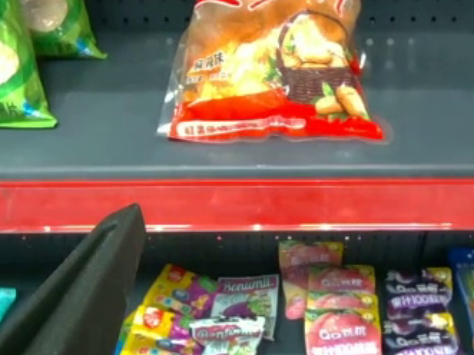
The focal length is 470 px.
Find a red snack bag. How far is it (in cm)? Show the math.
Location: (271, 57)
Edges: (175, 60), (358, 60)
Apparent span = 358 − 175 = 183 px
Actual span ≈ 15.6 cm
Distance = focal length × actual span ÷ apparent span = 470 × 15.6 ÷ 183 = 40.1 cm
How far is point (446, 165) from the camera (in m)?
0.36
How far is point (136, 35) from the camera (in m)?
0.56
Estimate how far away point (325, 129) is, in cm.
39.0
